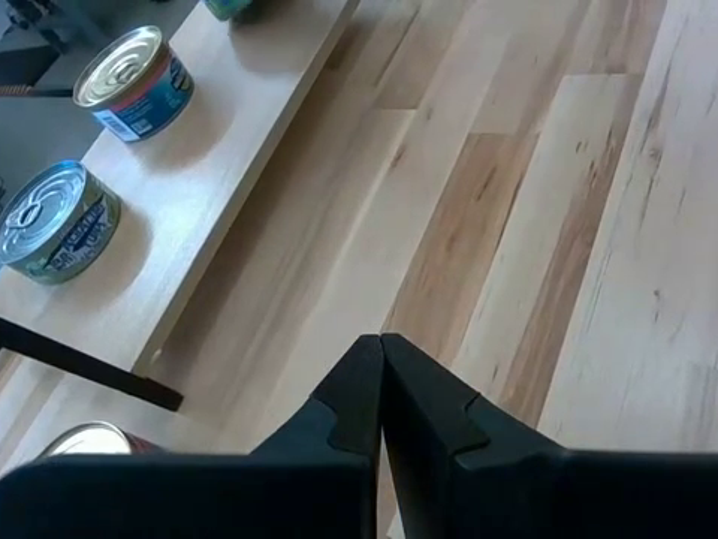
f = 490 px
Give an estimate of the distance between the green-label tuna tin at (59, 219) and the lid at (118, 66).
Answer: 13.7 cm
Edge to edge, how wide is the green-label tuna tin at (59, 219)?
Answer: 7.7 cm
